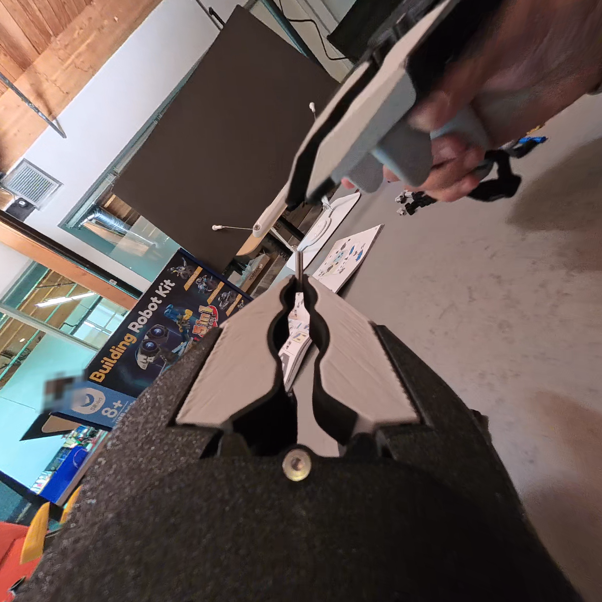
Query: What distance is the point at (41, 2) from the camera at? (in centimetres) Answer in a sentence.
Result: From where the picture was taken, the point at (41, 2) is about 247.3 centimetres away.
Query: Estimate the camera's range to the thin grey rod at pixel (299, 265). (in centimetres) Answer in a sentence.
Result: Relative to the camera, the thin grey rod at pixel (299, 265) sits at a depth of 14.2 centimetres.
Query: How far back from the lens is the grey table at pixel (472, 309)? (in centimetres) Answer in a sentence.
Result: The z-distance from the camera to the grey table at pixel (472, 309) is 19.0 centimetres.
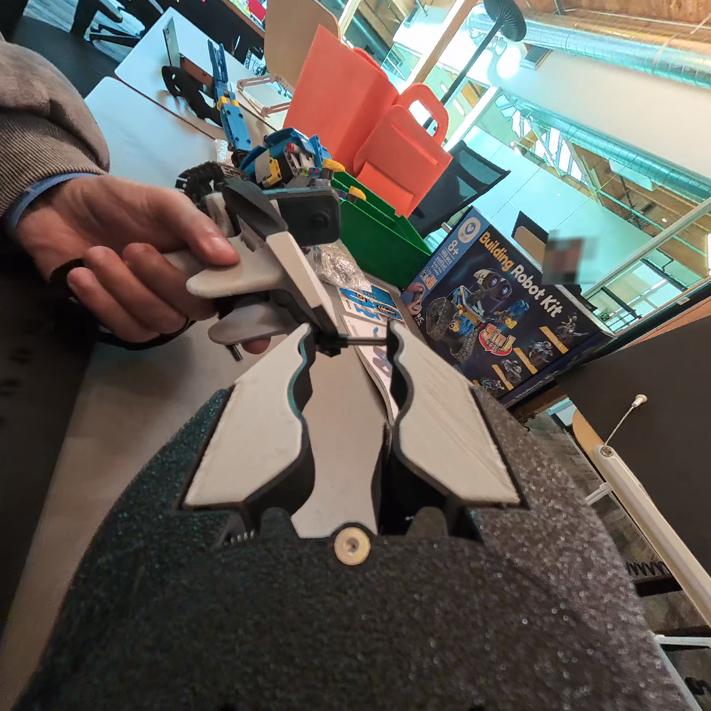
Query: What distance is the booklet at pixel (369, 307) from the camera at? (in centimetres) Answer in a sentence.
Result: From where the picture was taken, the booklet at pixel (369, 307) is about 53.6 centimetres away.
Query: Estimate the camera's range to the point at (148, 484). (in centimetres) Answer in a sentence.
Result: Relative to the camera, the point at (148, 484) sits at a depth of 6.5 centimetres.
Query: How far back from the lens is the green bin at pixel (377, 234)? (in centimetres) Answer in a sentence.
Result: The z-distance from the camera to the green bin at pixel (377, 234) is 56.9 centimetres.
